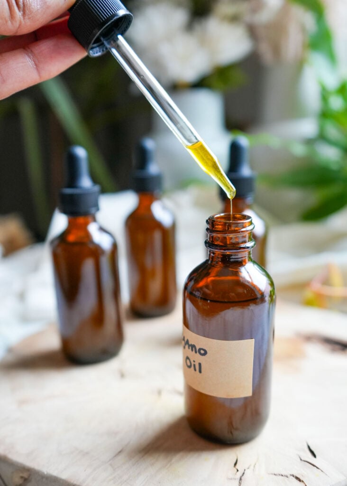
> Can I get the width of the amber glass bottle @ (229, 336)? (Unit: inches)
Somewhere near 1.4 inches.
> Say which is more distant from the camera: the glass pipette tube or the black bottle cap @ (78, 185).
The black bottle cap is the farther one.
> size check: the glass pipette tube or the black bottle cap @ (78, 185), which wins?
The glass pipette tube, by longest dimension.
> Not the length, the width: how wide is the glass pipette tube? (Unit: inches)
Best guess: 0.3 inches.
